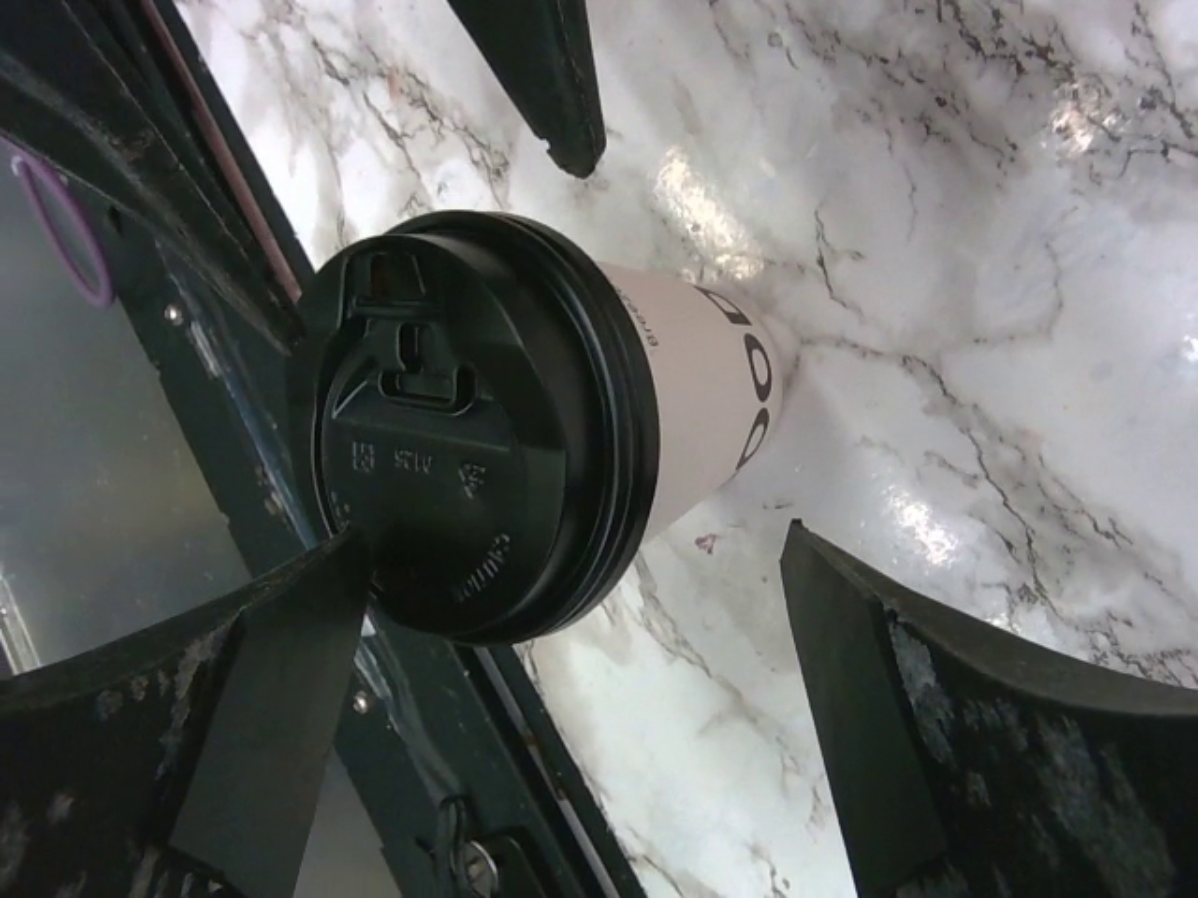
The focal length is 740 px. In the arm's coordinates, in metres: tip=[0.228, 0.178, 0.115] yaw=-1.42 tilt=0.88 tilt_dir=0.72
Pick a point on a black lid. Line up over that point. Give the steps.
Black lid: pixel (472, 384)
Going straight down, the gripper lands at: (574, 549)
Offset right in the image ≈ -0.009 m
Offset up in the image ≈ 0.035 m
Image right, in the arm's axes = (cos(yaw), sin(yaw)) = (cos(-1.42), sin(-1.42)) = (0.150, -0.989)
Image up, in the arm's axes = (-sin(yaw), cos(yaw)) = (0.989, 0.150)
Move = offset right * image right + offset up * image up = -0.009 * (0.150, -0.989) + 0.035 * (0.989, 0.150) = (0.033, 0.014) m
Target = tip + move = (0.228, 0.178) + (0.033, 0.014) = (0.261, 0.192) m
Distance to move = sqrt(0.033^2 + 0.014^2) = 0.036 m
Already lined up (within 0.02 m)? 0.036 >= 0.02, so no
